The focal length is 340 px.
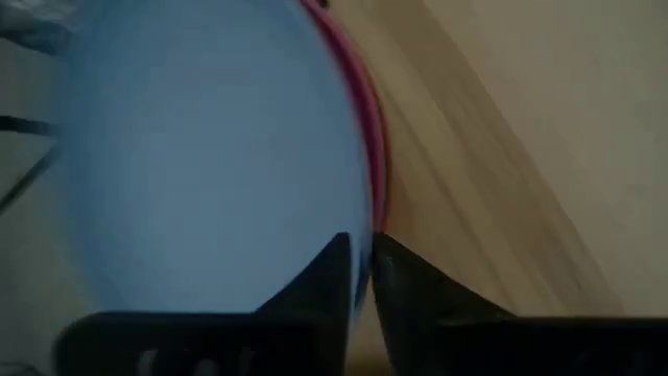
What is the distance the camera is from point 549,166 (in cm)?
18.1

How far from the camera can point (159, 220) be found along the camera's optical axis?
199mm

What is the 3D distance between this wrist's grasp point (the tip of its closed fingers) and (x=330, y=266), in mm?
34

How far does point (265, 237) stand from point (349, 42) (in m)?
0.138

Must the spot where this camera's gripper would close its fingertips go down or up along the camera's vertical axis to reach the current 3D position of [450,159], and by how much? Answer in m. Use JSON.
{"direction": "up", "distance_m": 0.038}

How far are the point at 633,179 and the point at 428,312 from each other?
17.3cm

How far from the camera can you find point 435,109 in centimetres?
20.3

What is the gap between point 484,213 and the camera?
0.193m

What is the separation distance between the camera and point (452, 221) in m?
0.200

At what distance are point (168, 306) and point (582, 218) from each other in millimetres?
230

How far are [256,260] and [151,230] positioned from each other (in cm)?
7.3

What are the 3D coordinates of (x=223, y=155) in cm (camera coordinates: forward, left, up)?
(18.4, 6.1, 1.9)

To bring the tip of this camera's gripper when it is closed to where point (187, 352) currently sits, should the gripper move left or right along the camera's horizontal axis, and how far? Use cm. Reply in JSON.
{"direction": "left", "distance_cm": 2.6}

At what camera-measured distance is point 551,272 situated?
0.594 feet

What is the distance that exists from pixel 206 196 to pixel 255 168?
0.123ft

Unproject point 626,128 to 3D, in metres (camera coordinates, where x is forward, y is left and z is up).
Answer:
(0.168, -0.146, 0.031)

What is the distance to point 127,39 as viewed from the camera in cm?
17.8

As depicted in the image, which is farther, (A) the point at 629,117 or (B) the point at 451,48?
(B) the point at 451,48

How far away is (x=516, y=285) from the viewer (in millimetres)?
187

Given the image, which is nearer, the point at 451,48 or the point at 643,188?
the point at 643,188

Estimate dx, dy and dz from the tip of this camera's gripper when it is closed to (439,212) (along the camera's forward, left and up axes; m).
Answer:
(0.093, -0.052, 0.006)

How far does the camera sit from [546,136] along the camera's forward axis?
181 mm

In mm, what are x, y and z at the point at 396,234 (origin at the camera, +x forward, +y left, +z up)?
(212, -37, -27)

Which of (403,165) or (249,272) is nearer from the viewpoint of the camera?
(249,272)

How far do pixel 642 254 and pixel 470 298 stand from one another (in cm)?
16.3
